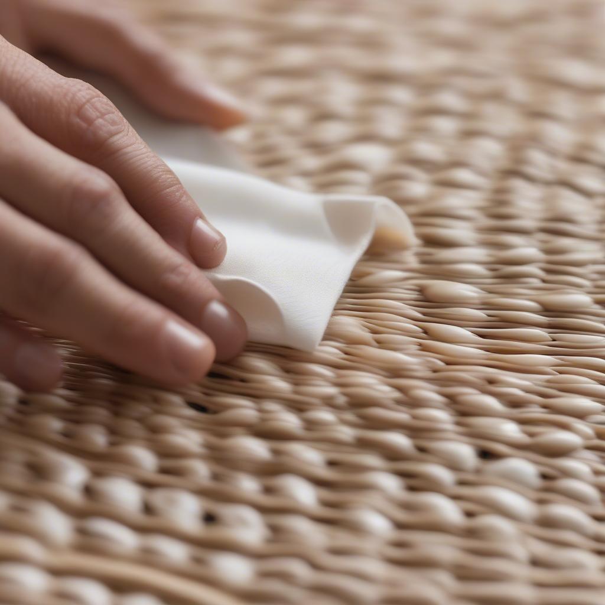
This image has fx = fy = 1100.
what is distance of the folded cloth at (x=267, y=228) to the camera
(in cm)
26.6 centimeters
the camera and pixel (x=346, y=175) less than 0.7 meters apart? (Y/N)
Y
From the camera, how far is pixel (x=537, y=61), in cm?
34.4 centimeters
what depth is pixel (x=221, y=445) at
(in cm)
22.3 centimeters
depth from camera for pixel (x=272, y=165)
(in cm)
31.1 centimeters
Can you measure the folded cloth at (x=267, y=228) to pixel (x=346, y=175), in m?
0.046 meters
